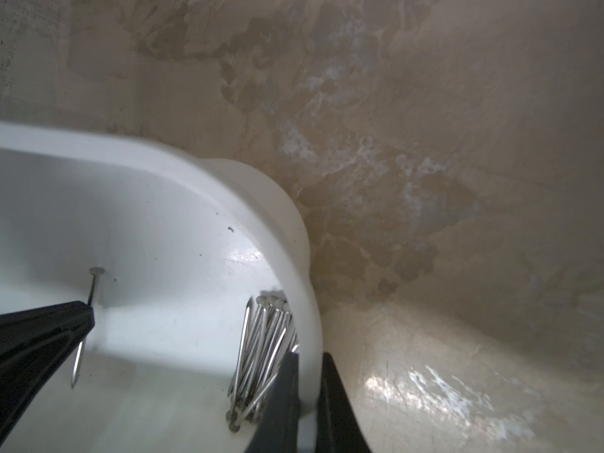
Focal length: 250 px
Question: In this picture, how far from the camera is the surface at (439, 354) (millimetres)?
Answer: ~114 mm

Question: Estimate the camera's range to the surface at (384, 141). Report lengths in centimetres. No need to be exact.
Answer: ~12 cm

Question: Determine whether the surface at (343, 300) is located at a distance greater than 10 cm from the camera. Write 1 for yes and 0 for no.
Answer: 1

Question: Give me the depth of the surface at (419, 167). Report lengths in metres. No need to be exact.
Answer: ~0.11 m

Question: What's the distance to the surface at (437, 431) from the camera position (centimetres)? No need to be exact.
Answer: ~12 cm

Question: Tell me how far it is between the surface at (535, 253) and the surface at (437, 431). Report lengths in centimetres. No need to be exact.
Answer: ~9 cm

